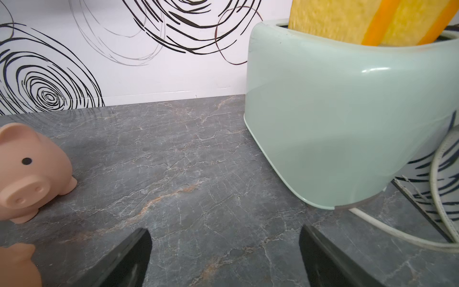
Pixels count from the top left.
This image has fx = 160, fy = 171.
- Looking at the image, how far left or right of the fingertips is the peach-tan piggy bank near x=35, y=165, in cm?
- left: 22.9 cm
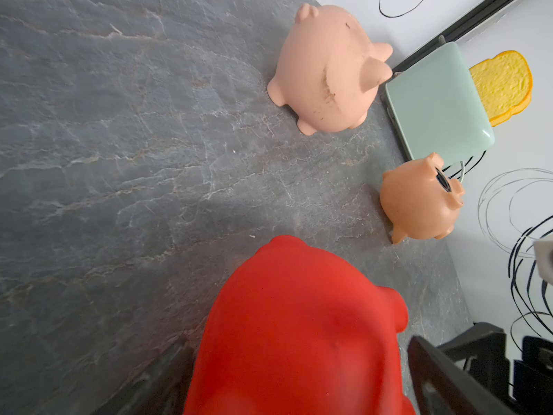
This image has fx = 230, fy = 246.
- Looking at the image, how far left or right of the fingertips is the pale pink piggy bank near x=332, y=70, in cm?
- right: 3.1 cm
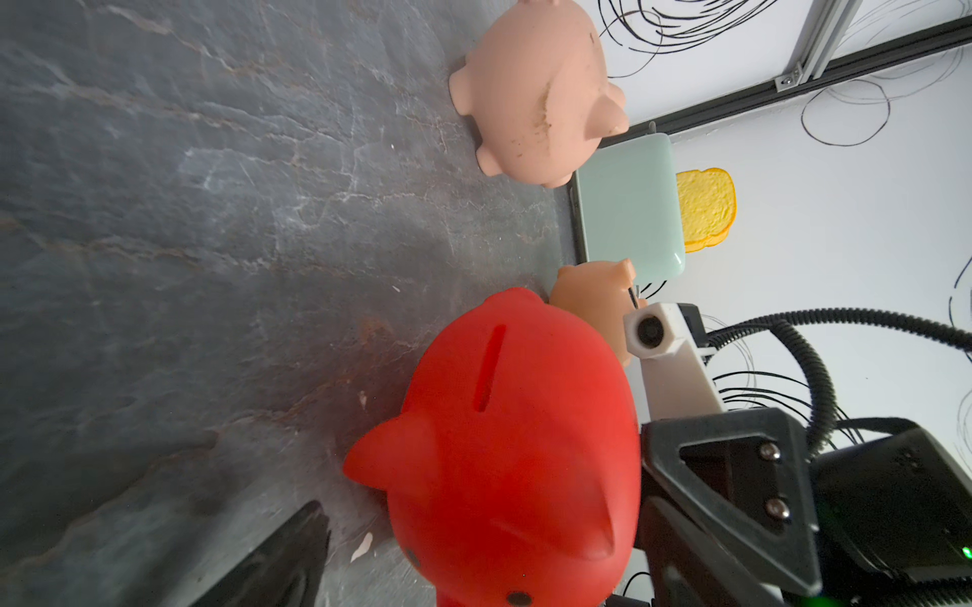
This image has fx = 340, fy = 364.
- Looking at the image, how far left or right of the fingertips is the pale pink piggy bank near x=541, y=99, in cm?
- right: 3.8 cm
